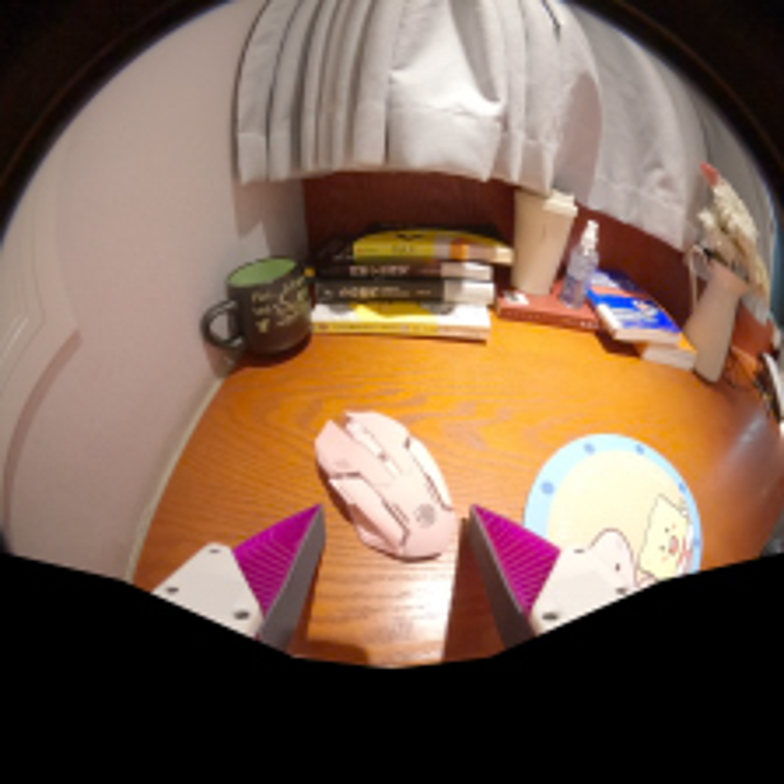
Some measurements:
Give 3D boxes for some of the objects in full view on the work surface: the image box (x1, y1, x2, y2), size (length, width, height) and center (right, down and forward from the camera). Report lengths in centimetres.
1. pink computer mouse: [315, 413, 458, 560]; [12.0, 6.2, 4.0]; [-0.6, 6.1, 20.1] cm

